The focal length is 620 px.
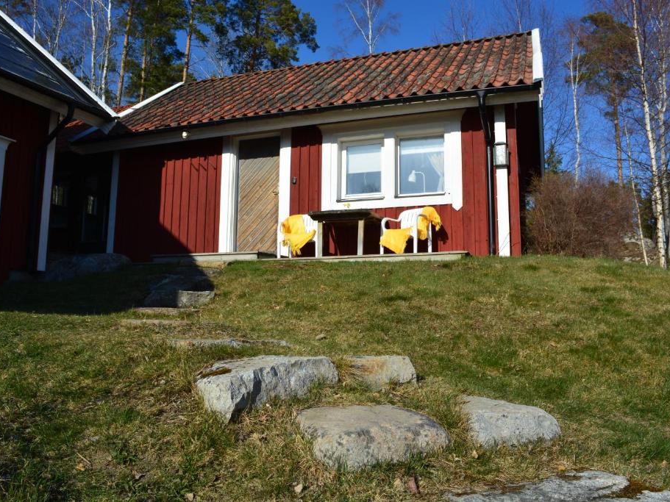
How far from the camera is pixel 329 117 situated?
1091 cm

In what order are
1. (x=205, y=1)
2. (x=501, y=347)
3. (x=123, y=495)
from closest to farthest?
(x=123, y=495), (x=501, y=347), (x=205, y=1)

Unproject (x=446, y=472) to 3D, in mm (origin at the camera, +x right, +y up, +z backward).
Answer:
(578, -1149, -3247)

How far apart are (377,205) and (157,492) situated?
8.19 m

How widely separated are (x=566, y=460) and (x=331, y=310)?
3.83 metres

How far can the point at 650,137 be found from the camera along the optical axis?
16.0m

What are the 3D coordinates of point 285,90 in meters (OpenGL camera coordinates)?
(-0.99, 3.22, -12.48)

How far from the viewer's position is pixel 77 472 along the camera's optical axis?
2.99m

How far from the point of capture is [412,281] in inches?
311

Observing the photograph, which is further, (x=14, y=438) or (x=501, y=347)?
(x=501, y=347)

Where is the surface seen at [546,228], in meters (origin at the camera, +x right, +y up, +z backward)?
(3.36, 0.35, -10.04)

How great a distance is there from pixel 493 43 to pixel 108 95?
19.1 metres

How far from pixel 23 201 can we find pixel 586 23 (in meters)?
20.3

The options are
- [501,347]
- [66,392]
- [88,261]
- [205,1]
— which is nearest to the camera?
[66,392]

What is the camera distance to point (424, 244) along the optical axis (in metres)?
10.4

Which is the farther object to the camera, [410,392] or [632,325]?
[632,325]

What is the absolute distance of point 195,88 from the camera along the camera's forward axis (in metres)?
14.7

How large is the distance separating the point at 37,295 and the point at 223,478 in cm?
612

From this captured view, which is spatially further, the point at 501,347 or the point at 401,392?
the point at 501,347

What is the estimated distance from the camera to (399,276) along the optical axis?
8115 millimetres

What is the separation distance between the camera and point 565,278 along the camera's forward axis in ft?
25.4

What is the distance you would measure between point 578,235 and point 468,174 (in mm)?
1994

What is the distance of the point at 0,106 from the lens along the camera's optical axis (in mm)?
9400
